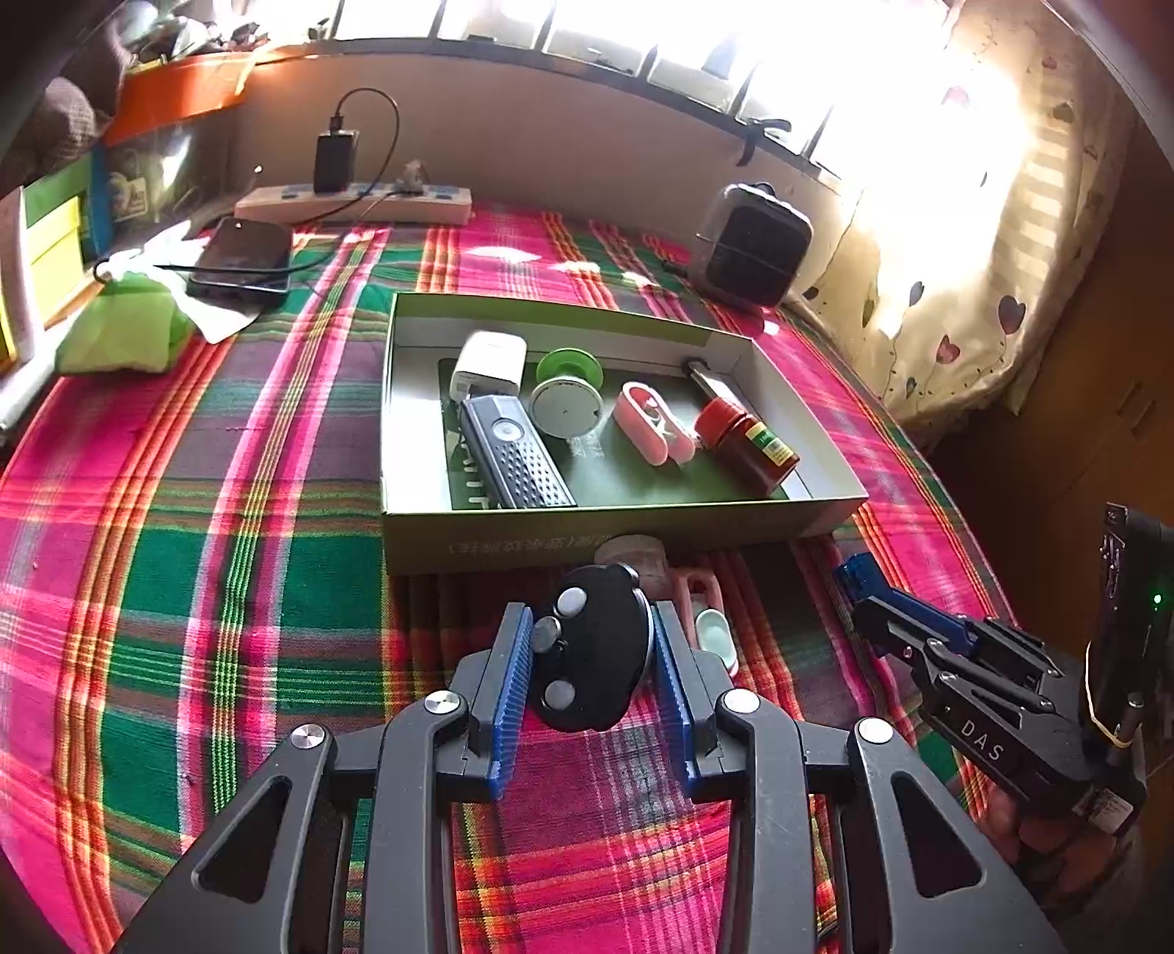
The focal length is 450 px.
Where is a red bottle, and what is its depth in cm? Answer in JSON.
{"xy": [727, 428], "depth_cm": 23.1}
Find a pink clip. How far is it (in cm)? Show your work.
Location: (642, 412)
Edges: (621, 392), (683, 462)
Size in pixels = √((683 − 621)² + (462 − 392)²) = 94 px
Real size ≈ 4.9 cm
Depth = focal length × real size ÷ size in pixels = 450 × 4.9 ÷ 94 = 23.5 cm
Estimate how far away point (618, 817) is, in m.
0.120
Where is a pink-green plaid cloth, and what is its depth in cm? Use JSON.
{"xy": [258, 442], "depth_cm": 16.4}
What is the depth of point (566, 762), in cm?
12.8
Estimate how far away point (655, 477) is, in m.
0.224
